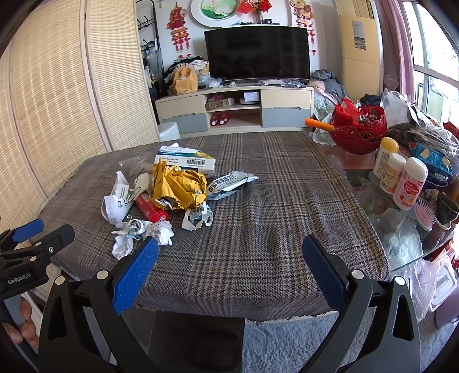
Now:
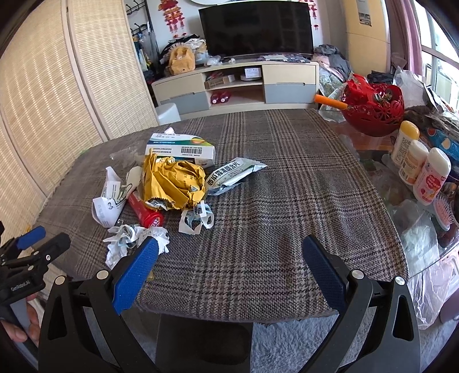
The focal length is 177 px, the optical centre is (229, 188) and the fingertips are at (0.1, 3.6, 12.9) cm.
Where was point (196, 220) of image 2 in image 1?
[197, 219]
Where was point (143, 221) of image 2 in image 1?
[151, 217]
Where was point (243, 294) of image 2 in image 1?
[236, 278]
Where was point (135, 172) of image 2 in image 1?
[143, 178]
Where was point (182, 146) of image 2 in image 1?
[188, 157]
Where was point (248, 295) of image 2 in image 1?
[241, 279]
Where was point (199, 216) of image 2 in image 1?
[201, 214]
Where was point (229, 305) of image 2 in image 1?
[224, 288]
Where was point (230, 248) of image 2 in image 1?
[226, 242]
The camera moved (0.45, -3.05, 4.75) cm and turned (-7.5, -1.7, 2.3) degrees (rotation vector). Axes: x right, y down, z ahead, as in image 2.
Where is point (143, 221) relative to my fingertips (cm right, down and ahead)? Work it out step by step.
In image 1: (151, 217)
Lens distortion: noticeable, but triangulation still works here
With the camera's turn undone = (151, 217) rotated by (7.5, 1.7, -2.3) degrees = (159, 196)
Disparity in y = 196 - 221 = -25 px
Pixels from centre = 196 - 188 = 8 px
Depth = (focal length × move down - pixels from centre × move ahead) / disparity = (177 × (-3.05) - 8 × 4.75) / (-25) = (-539.85 - 38) / (-25) = -577.85 / (-25) = 23.1 cm
Right of the camera ≈ -12.3 cm
Down from the camera ≈ 4.6 cm
From the fingertips = (right, down, depth) - fingertips = (-12.3, 4.6, 23.1) - (0.1, 3.6, 12.9) = (-12.4, 1.0, 10.2) cm
Between the fingers? no
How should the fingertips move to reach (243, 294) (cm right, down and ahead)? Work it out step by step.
In image 1: (236, 278)
Lens distortion: too large to triangulate
Depth by eye ≈ 17.1 cm
Right of the camera ≈ 1.6 cm
Down from the camera ≈ 11.8 cm
From the fingertips = (right, down, depth) - fingertips = (1.6, 11.8, 17.1) - (0.1, 3.6, 12.9) = (1.5, 8.2, 4.2) cm
Between the fingers? no
